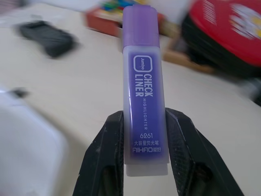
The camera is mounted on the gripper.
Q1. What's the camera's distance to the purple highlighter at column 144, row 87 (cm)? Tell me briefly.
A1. Maybe 9.5 cm.

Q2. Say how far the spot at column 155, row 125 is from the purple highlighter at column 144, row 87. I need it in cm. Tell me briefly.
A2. Roughly 2.3 cm in a straight line.

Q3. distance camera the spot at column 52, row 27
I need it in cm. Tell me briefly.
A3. Around 49.4 cm.

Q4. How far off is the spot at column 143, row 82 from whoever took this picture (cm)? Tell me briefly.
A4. About 9.6 cm.

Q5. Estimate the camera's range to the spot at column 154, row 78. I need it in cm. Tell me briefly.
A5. Its depth is about 9.7 cm.

